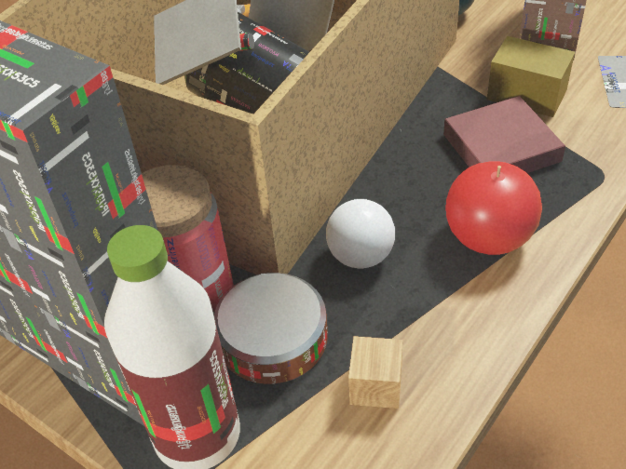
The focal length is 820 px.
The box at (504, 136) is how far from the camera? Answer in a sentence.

The box at (504, 136) lies at roughly 29.7 in from the camera.

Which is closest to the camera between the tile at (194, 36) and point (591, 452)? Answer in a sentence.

Weighing the tile at (194, 36) against point (591, 452) for camera distance, the nearer is the tile at (194, 36).

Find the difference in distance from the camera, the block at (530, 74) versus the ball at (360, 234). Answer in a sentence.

The depth gap between the ball at (360, 234) and the farther block at (530, 74) is 5.3 in.

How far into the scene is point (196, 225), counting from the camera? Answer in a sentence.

Point (196, 225) has a depth from the camera of 22.9 in.

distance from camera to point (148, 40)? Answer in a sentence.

From the look of it, point (148, 40) is 32.7 in from the camera.

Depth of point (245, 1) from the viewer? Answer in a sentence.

Seen from the camera, point (245, 1) lies at a depth of 38.0 in.

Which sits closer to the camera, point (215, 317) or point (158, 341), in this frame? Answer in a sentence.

Comparing how far point (215, 317) and point (158, 341) are from the camera, the nearer is point (158, 341).

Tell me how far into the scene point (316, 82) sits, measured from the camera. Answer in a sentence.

The distance between the lens and point (316, 82) is 24.1 in.

